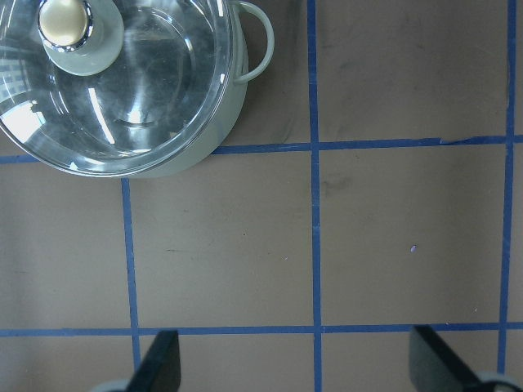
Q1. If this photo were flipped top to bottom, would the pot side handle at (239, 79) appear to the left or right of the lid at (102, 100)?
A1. Right.

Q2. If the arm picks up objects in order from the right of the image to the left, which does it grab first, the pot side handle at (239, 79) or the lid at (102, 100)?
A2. The pot side handle.

